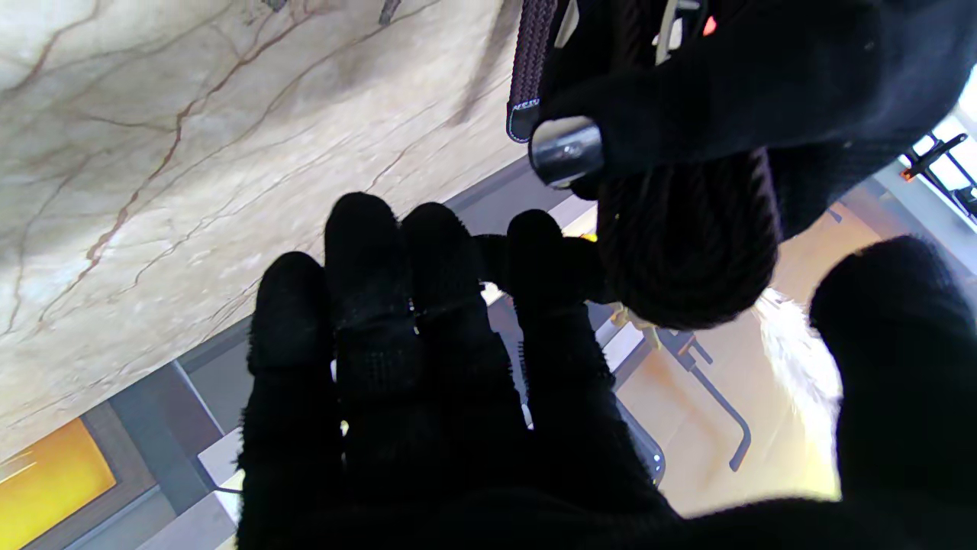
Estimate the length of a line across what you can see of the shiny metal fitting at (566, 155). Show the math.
True size ≈ 1.4 cm
Edge pixels: (560, 119), (571, 182)
Apparent size = √((571 − 560)² + (182 − 119)²) = 64 px
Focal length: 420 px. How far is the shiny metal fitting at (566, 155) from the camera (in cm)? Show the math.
Distance from the camera = focal length × true size / apparent size = 420 × 1.4 / 64 = 9.2 cm
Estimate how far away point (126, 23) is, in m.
0.124
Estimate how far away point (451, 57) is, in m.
0.259
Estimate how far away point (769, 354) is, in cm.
56.4
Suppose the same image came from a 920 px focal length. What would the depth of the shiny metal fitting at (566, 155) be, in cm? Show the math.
Distance from the camera = focal length × true size / apparent size = 920 × 1.4 / 64 = 20.1 cm
